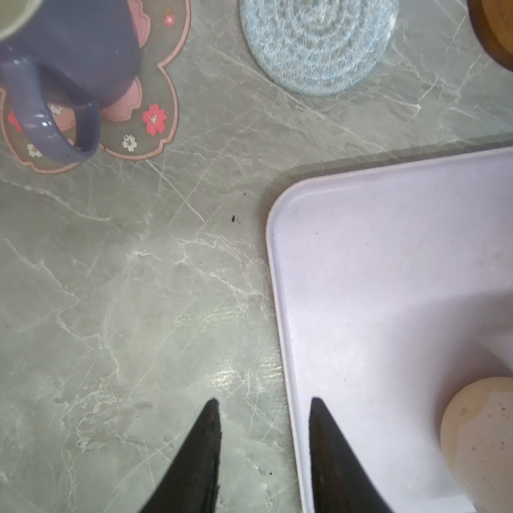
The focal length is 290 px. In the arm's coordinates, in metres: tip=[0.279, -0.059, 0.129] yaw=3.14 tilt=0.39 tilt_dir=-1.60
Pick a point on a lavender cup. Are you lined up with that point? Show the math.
Lavender cup: at (64, 39)
Going straight down, the gripper lands at: (260, 312)
Error right in the picture ≈ -0.086 m
Error up in the picture ≈ 0.137 m
Picture right, in the arm's axes = (cos(yaw), sin(yaw)) = (cos(3.14), sin(3.14)) = (-1.000, 0.002)
Picture up, in the arm's axes = (-sin(yaw), cos(yaw)) = (-0.002, -1.000)
Move = error right × picture right + error up × picture up = -0.086 × (-1.000, 0.002) + 0.137 × (-0.002, -1.000) = (0.086, -0.137) m
New position = tip + move = (0.279, -0.059) + (0.086, -0.137) = (0.365, -0.196) m
Distance to move = √(0.086² + (-0.137)²) = 0.162 m
Lined up (within 0.02 m)? 0.162 ≥ 0.02, so no
